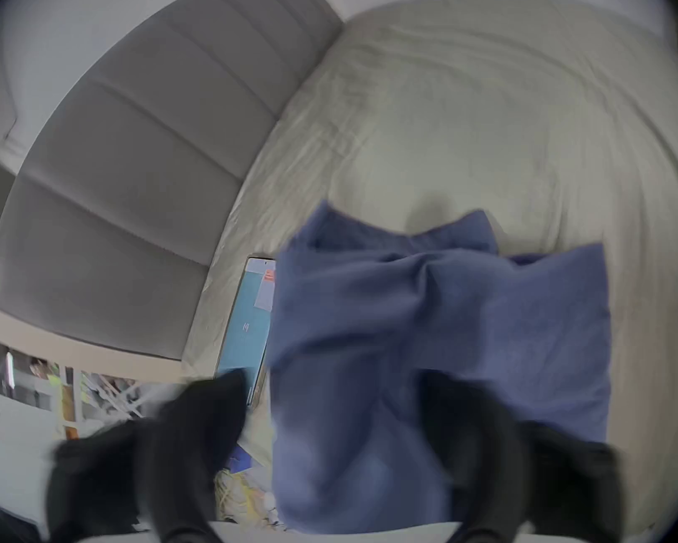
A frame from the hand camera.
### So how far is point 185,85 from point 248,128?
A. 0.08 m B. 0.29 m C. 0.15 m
C

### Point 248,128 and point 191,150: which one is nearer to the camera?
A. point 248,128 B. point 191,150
B

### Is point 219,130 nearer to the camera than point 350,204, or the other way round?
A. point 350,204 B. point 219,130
A

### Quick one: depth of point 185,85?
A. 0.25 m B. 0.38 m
A

